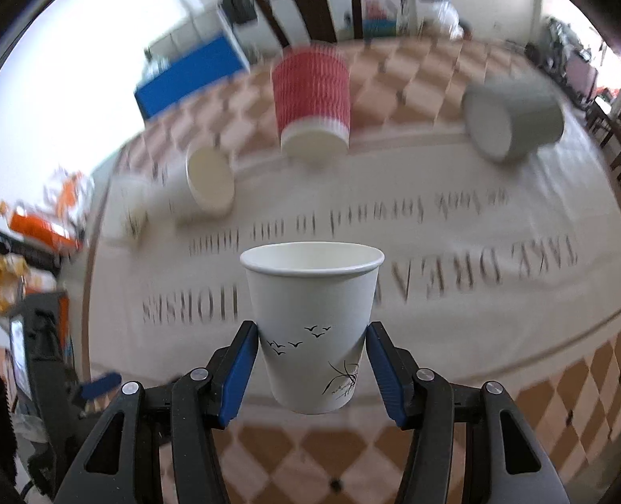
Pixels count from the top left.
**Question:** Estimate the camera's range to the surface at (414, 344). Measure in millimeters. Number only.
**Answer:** 169

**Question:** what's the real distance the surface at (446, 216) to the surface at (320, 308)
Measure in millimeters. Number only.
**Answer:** 161

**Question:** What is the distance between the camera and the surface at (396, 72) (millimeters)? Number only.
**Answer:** 264

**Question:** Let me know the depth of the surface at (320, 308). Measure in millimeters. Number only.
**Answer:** 93

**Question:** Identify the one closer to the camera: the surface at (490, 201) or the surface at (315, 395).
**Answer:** surface at (315, 395)

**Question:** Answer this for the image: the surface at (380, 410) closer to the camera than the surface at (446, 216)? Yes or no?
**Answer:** Yes

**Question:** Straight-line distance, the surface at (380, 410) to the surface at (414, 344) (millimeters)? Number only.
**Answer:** 59

